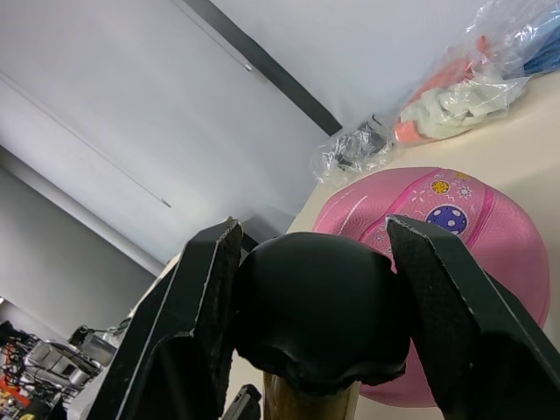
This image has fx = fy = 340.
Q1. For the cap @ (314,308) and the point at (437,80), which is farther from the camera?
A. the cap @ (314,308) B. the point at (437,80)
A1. B. the point at (437,80)

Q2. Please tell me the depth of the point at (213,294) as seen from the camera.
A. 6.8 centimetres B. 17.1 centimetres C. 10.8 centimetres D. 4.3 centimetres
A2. A. 6.8 centimetres

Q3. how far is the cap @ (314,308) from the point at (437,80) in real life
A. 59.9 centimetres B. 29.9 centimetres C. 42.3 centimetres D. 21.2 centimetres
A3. A. 59.9 centimetres

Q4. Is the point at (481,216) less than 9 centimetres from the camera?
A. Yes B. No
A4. B. No

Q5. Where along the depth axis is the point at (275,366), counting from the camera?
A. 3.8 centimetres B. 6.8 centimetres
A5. B. 6.8 centimetres

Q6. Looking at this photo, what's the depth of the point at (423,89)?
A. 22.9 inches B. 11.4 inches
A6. A. 22.9 inches

